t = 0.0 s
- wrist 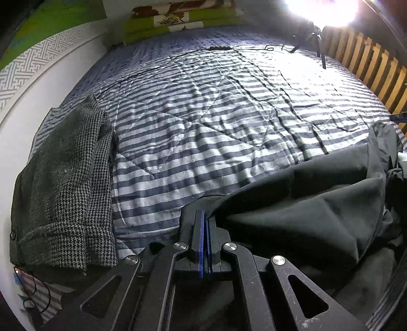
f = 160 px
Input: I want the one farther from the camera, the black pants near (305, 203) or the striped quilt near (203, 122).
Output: Comparing the striped quilt near (203, 122) and the black pants near (305, 203), the more distant object is the striped quilt.
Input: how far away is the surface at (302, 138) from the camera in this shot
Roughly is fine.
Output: The surface at (302, 138) sits 21 cm from the camera.
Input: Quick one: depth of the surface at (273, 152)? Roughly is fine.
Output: In this image, the depth of the surface at (273, 152) is roughly 20 cm.
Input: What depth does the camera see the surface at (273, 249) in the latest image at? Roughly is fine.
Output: Seen from the camera, the surface at (273, 249) in the latest image lies at a depth of 13 cm.
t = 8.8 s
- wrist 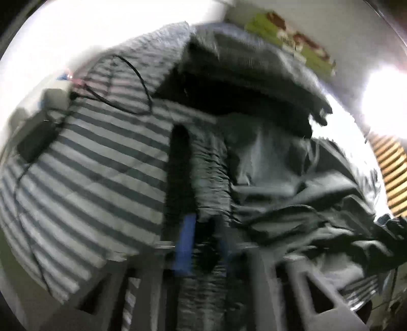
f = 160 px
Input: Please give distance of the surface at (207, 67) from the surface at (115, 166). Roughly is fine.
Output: A string stretched from the surface at (207, 67) to the surface at (115, 166) would measure 18 cm.
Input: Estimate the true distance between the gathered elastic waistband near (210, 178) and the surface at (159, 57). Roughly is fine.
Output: The estimated distance from the surface at (159, 57) to the gathered elastic waistband near (210, 178) is 33 cm.
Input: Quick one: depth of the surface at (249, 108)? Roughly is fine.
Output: The camera's distance to the surface at (249, 108) comes out to 21 cm.
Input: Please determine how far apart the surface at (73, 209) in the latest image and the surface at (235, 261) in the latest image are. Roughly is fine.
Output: The direct distance between the surface at (73, 209) in the latest image and the surface at (235, 261) in the latest image works out to 16 cm.
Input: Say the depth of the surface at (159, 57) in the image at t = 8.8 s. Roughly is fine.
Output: Along the camera's viewing axis, the surface at (159, 57) in the image at t = 8.8 s is 29 cm out.
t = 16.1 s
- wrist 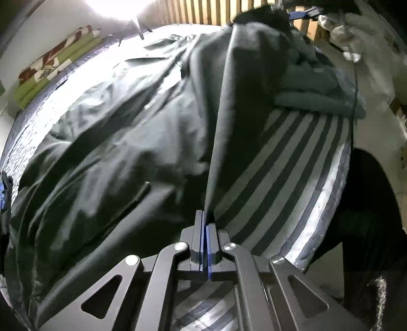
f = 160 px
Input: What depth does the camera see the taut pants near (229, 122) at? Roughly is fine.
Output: The camera is separated from the taut pants near (229, 122) by 11 cm.
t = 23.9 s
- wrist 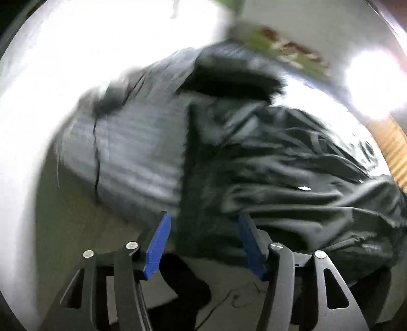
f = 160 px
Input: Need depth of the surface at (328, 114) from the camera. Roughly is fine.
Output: Relative to the camera, the surface at (328, 114) sits at a depth of 48 cm.
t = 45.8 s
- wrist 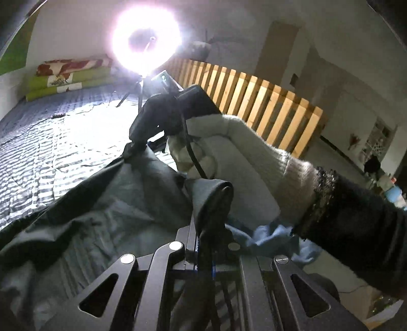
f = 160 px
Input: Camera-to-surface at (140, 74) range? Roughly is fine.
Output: The surface at (140, 74) lies at roughly 61 cm from the camera.
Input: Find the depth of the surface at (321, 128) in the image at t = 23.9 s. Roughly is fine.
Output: The photo places the surface at (321, 128) in the image at t = 23.9 s at a depth of 37 cm.
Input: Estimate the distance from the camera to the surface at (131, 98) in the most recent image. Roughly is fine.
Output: In camera coordinates, the surface at (131, 98) in the most recent image has a depth of 74 cm.
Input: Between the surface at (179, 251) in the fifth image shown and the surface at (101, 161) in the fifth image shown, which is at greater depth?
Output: Seen from the camera, of the surface at (179, 251) in the fifth image shown and the surface at (101, 161) in the fifth image shown the further one is the surface at (101, 161) in the fifth image shown.
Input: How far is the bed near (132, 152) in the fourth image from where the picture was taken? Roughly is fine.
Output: The scene depth at the bed near (132, 152) in the fourth image is 26 cm.
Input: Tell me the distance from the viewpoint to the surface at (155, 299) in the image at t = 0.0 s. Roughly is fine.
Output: From the lens, the surface at (155, 299) in the image at t = 0.0 s is about 4 cm away.
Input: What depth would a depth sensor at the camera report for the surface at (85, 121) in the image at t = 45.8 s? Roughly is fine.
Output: The scene depth at the surface at (85, 121) in the image at t = 45.8 s is 46 cm.
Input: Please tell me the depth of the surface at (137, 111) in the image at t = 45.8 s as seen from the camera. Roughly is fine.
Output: Measured from the camera, the surface at (137, 111) in the image at t = 45.8 s is 60 cm away.
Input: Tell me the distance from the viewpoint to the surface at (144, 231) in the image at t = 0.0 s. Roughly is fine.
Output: The surface at (144, 231) in the image at t = 0.0 s sits 17 cm from the camera.
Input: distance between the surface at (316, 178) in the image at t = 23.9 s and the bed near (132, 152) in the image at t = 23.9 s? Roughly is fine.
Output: As the crow flies, the surface at (316, 178) in the image at t = 23.9 s to the bed near (132, 152) in the image at t = 23.9 s is 36 cm.
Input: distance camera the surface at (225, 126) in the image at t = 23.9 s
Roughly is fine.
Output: The range from the camera to the surface at (225, 126) in the image at t = 23.9 s is 29 cm.
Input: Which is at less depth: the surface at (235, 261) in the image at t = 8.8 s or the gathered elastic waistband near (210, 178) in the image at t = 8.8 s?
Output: Between the surface at (235, 261) in the image at t = 8.8 s and the gathered elastic waistband near (210, 178) in the image at t = 8.8 s, the one more in the foreground is the surface at (235, 261) in the image at t = 8.8 s.
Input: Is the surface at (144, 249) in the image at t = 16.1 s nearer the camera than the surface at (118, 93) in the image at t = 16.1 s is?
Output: Yes
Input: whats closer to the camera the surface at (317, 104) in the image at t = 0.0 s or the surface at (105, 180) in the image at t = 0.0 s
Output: Measured from the camera, the closer of the surface at (317, 104) in the image at t = 0.0 s and the surface at (105, 180) in the image at t = 0.0 s is the surface at (105, 180) in the image at t = 0.0 s.
